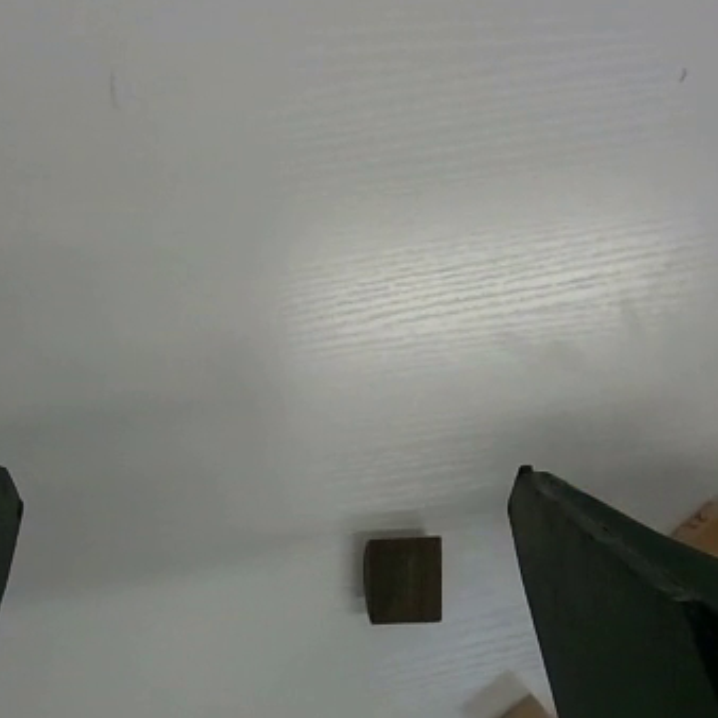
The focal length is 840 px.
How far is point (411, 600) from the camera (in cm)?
33.7
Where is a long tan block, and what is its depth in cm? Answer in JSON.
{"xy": [716, 532], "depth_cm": 35.3}
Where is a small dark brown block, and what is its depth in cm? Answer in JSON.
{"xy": [400, 563], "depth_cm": 33.5}
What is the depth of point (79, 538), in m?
0.34
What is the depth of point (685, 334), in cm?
35.6
